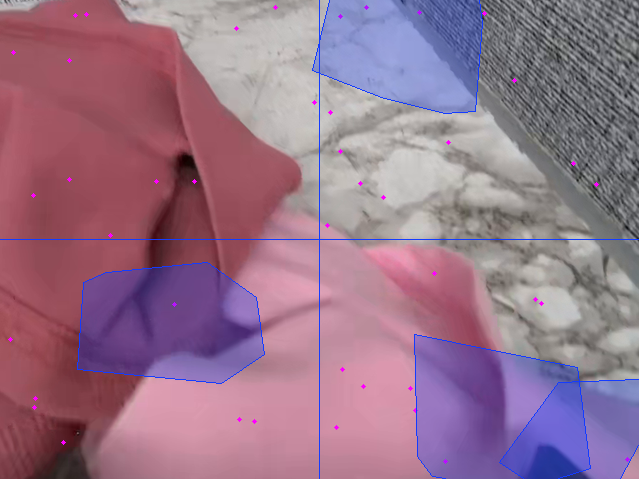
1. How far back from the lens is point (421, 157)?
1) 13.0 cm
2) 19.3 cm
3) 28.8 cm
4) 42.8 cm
3
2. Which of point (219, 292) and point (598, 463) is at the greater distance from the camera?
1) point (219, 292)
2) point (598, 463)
1
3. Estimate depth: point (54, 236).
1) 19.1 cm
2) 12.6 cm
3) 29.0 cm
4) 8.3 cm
2
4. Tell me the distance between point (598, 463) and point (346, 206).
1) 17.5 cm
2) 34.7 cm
1
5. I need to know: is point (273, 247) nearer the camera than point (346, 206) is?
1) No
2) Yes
2
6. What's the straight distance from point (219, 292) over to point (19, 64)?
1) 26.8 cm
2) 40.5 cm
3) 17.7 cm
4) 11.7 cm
4
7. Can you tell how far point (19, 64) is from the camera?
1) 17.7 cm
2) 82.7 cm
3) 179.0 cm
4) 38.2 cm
1
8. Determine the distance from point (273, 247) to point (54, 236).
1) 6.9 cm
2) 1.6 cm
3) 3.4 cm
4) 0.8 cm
1
